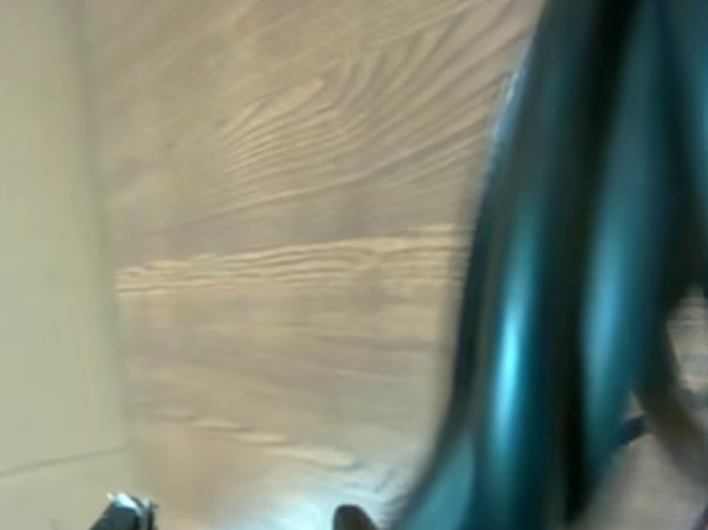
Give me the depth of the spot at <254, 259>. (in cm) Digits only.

64.8

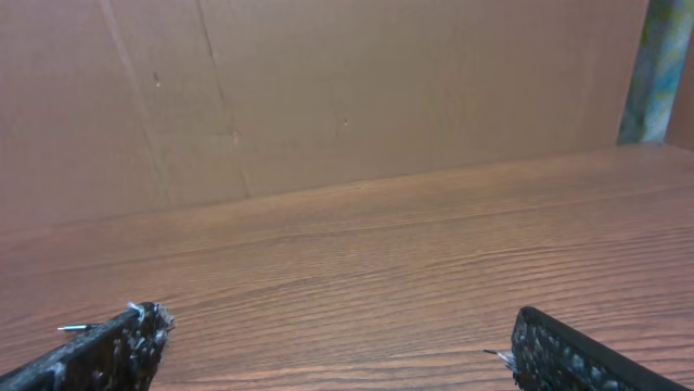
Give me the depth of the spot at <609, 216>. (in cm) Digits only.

42.5

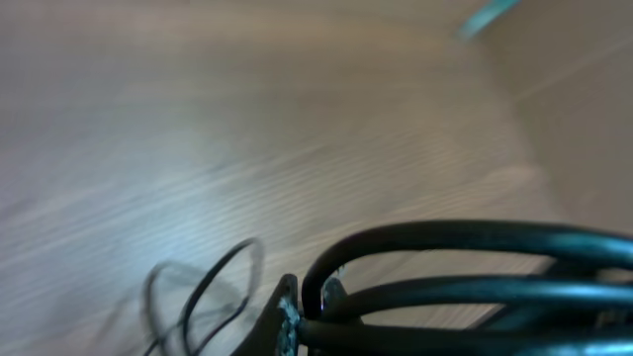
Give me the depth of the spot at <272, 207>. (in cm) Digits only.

40.5

